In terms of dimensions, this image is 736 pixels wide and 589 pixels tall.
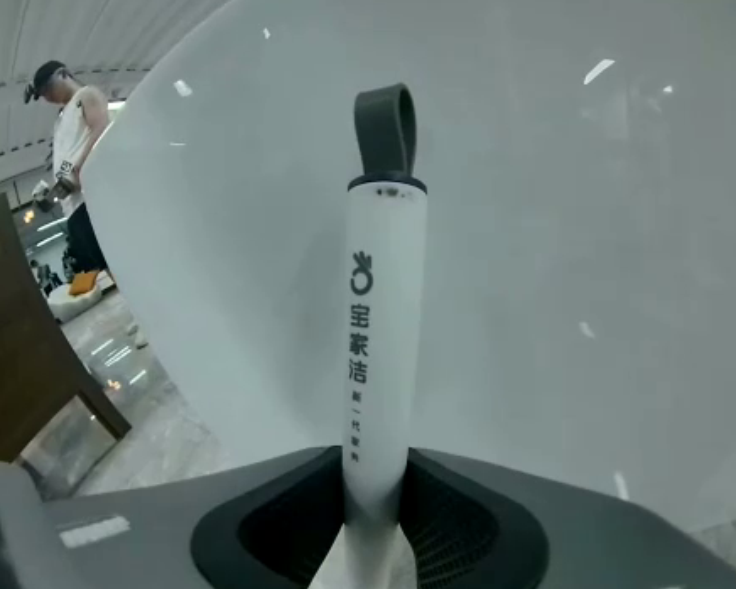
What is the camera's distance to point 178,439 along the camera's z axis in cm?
50.4

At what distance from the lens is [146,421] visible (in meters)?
0.576

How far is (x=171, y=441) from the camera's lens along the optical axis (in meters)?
0.500

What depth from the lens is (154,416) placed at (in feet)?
1.942

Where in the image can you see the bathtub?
(627, 221)
